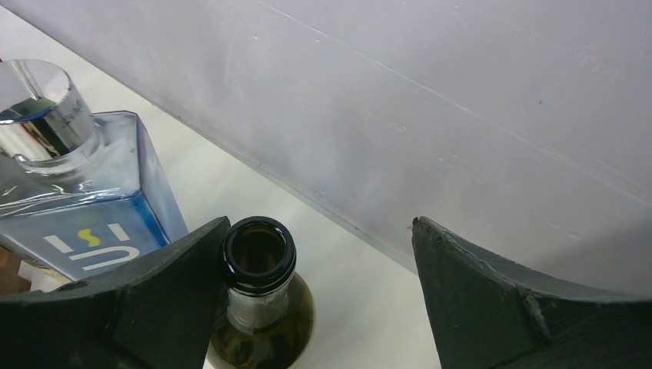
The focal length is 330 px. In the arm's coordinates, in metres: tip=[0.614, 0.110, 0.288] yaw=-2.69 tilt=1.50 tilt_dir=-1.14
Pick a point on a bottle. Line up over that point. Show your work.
Bottle: pixel (91, 214)
Where the gripper would land: (299, 279)
Offset right in the picture: about -0.099 m
Offset up in the picture: about 0.000 m
Picture right, in the arm's axes = (cos(yaw), sin(yaw)) = (cos(-2.69), sin(-2.69)) = (-0.900, -0.436)
Picture up, in the arm's axes = (-sin(yaw), cos(yaw)) = (0.436, -0.900)
Move = offset right * picture right + offset up * picture up = -0.099 * (-0.900, -0.436) + 0.000 * (0.436, -0.900) = (0.089, 0.043) m
Goal = tip + move = (0.614, 0.110) + (0.089, 0.043) = (0.703, 0.153) m
Length of the move = sqrt(0.089^2 + 0.043^2) = 0.099 m
Lined up before the move (within 0.02 m)? 0.099 >= 0.02, so no
